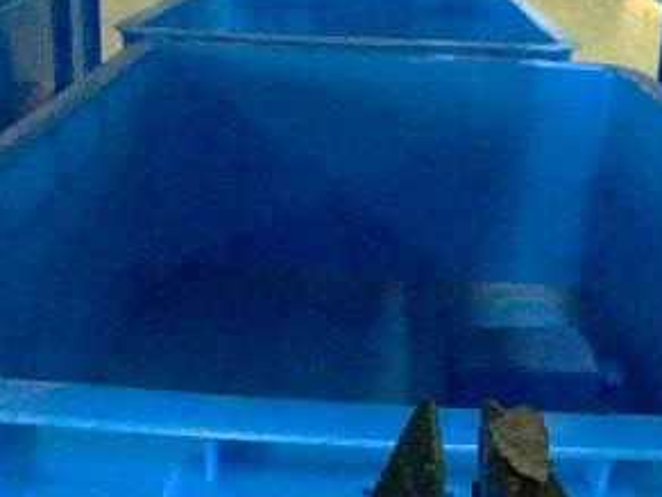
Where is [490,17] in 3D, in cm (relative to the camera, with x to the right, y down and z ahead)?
(17.1, -24.8, 96.8)

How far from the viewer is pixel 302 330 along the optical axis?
567 millimetres

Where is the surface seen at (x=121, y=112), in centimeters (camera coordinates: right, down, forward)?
(-11.4, -7.5, 50.7)

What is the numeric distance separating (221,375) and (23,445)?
0.321 m

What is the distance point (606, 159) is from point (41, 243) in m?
0.351

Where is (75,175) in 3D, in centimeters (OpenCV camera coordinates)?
(-11.8, -3.4, 43.3)

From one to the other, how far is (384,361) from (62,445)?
0.351m

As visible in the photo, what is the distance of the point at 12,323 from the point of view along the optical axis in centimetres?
36.3

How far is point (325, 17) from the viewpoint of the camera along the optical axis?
99.9cm

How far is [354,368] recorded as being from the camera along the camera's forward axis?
531 millimetres

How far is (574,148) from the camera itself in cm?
58.4

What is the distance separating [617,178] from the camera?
54.5 cm

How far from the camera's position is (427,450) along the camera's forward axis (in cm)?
9.2

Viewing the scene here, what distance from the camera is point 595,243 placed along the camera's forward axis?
586 mm

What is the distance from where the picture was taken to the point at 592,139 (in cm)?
58.0

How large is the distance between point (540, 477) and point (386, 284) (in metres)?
0.535
